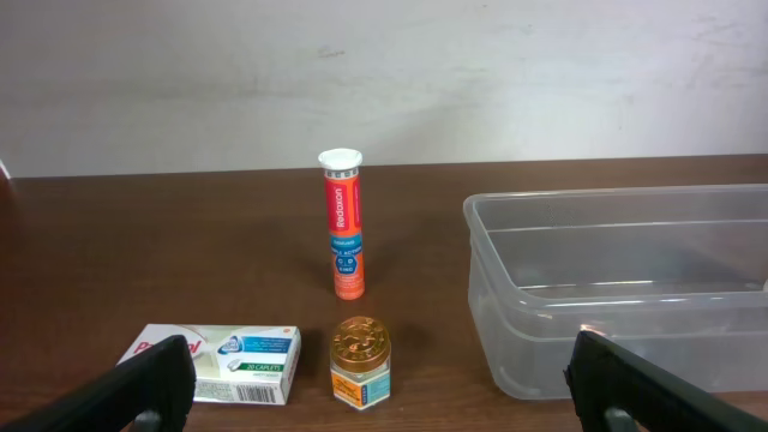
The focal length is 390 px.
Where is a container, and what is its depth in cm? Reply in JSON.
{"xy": [633, 264], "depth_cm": 35.4}
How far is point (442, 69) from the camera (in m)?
0.560
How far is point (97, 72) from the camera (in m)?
0.537
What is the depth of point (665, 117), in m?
0.611
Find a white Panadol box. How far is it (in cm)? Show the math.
Position in the image: (244, 355)
Edges: (209, 401), (211, 326)
Span in the image = sqrt((211 - 209)^2 + (401 - 326)^2) = 75 px
True span: about 5.3 cm
Depth = focal length * true span / span in the image = 390 * 5.3 / 75 = 27.6 cm
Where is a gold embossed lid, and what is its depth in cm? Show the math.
Position in the image: (361, 348)
Edges: (331, 345), (390, 345)
Span in the image = 390 - 331 = 59 px
True span: about 3.8 cm
Depth = focal length * true span / span in the image = 390 * 3.8 / 59 = 25.1 cm
